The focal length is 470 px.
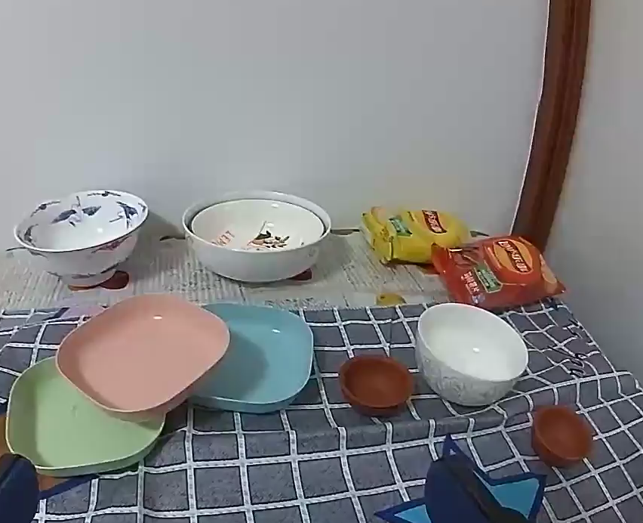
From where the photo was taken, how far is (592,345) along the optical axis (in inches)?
22.21

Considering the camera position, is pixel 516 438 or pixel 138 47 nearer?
pixel 516 438

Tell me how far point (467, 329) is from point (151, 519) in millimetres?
371

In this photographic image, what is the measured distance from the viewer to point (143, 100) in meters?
0.590

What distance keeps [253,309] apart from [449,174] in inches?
18.13

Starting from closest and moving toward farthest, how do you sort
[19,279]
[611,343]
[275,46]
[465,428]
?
[465,428] → [19,279] → [275,46] → [611,343]

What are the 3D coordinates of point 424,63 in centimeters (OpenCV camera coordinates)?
(17.2, -31.3, 67.8)

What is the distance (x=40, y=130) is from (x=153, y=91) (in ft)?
0.567

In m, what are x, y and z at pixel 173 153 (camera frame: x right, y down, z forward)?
(-0.206, -0.161, 0.636)

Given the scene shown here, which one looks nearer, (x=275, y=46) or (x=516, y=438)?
(x=516, y=438)

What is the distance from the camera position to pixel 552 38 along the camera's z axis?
2.252 feet

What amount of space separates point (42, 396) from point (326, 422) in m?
0.271

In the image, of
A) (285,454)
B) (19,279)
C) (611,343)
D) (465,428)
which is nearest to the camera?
(285,454)

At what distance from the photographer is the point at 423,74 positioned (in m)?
0.686

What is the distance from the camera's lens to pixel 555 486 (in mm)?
359

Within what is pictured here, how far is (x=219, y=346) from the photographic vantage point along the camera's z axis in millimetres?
390

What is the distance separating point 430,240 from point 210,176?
336mm

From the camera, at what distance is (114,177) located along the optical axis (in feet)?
2.048

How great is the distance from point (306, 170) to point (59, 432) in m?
0.511

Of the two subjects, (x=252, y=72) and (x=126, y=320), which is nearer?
(x=126, y=320)

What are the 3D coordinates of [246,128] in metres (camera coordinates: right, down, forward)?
(-0.103, -0.195, 0.653)

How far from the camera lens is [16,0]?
1.516ft

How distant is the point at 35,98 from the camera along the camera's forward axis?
536 mm
